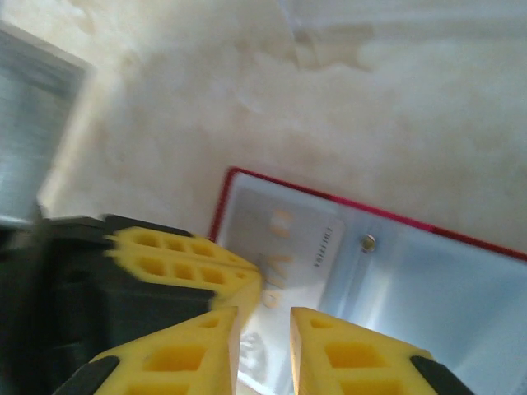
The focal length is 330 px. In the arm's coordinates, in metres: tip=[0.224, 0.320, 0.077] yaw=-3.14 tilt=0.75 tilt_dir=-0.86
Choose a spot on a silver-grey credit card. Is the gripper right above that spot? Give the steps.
Silver-grey credit card: pixel (309, 234)
Going straight down, the gripper lands at: (334, 289)
Gap right in the picture ≈ -0.012 m
Gap up in the picture ≈ 0.025 m
Picture right, in the arm's axes = (cos(yaw), sin(yaw)) = (cos(-3.14), sin(-3.14)) = (-1.000, -0.002)
Picture up, in the arm's axes = (-sin(yaw), cos(yaw)) = (0.002, -1.000)
Move = gap right × picture right + gap up × picture up = -0.012 × (-1.000, -0.002) + 0.025 × (0.002, -1.000) = (0.012, -0.025) m
Goal = tip + move = (0.224, 0.320) + (0.012, -0.025) = (0.236, 0.295) m
Distance to move = √(0.012² + (-0.025)²) = 0.028 m
Lined up (within 0.02 m)? 0.028 ≥ 0.02, so no
